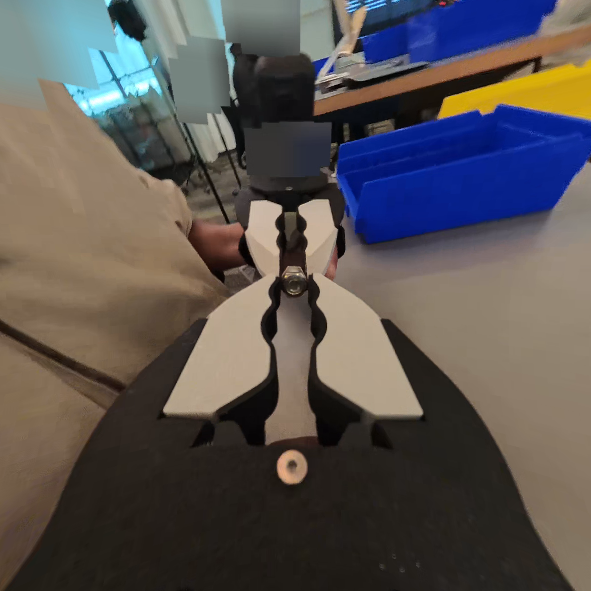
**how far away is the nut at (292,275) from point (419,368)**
Straight line: 8.1 centimetres.

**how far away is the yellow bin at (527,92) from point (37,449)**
Straight line: 82.2 centimetres.

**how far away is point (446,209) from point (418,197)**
Straight line: 5.1 centimetres.

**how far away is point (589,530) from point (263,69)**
Straight line: 35.3 centimetres.

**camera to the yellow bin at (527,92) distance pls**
The yellow bin at (527,92) sits about 46.2 centimetres away.

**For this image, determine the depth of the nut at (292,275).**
Depth: 13.7 centimetres.

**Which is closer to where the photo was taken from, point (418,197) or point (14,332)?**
Should be point (14,332).

